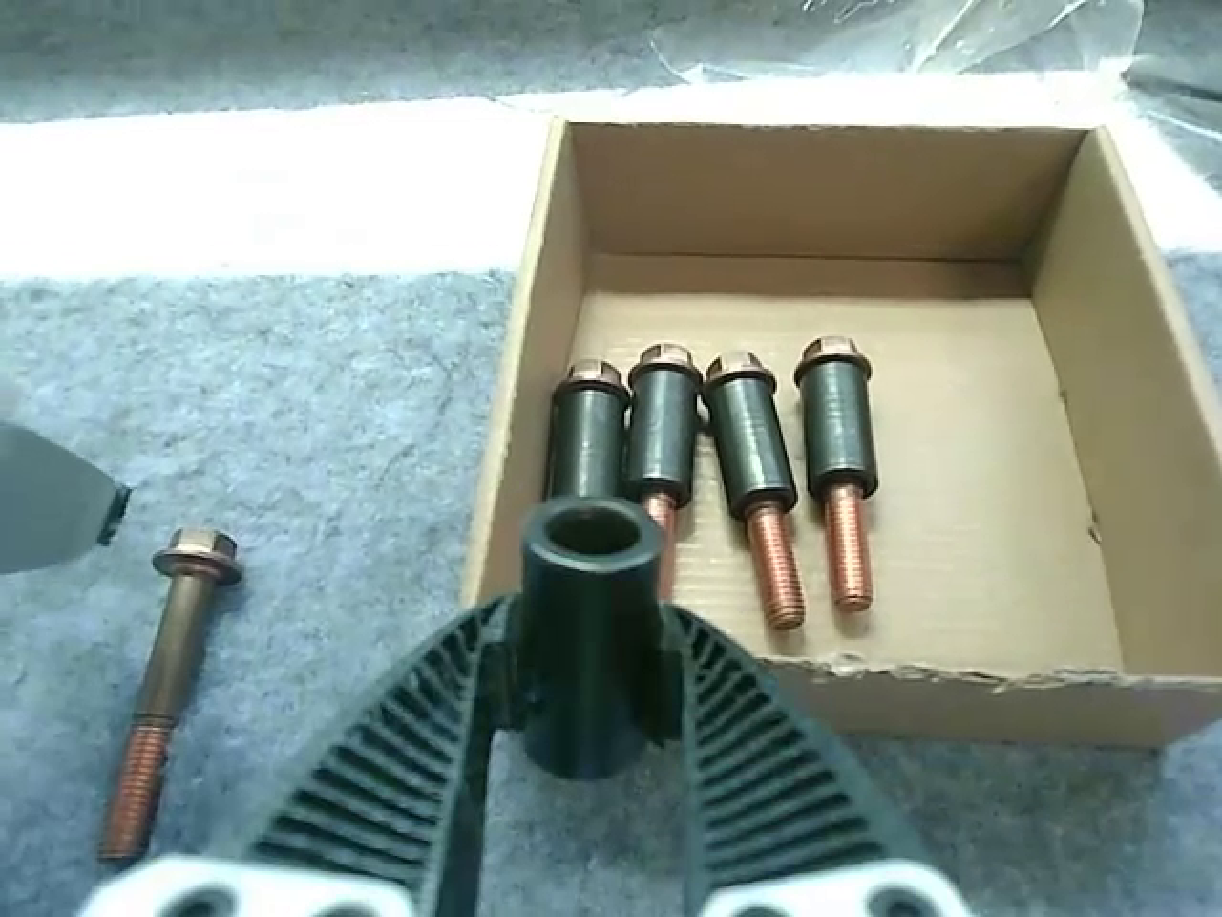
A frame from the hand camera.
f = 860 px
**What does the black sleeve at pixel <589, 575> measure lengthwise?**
Approximately 0.038m.

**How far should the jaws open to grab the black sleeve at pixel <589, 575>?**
It measures about 0.019m.

